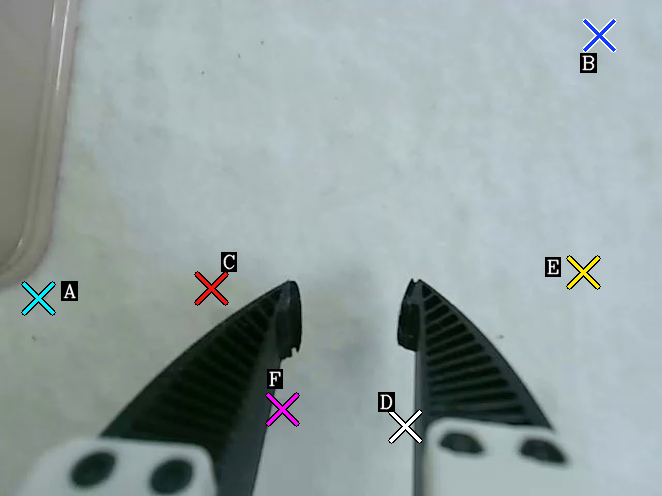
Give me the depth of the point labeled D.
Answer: 191 millimetres
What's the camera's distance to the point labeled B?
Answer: 219 millimetres
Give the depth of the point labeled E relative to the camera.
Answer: 206 millimetres
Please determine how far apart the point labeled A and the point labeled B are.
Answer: 270 millimetres
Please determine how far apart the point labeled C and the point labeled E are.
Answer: 161 millimetres
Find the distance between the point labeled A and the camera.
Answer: 182 millimetres
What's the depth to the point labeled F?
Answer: 187 millimetres
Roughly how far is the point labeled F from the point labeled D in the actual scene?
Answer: 51 millimetres
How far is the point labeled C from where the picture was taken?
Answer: 190 millimetres
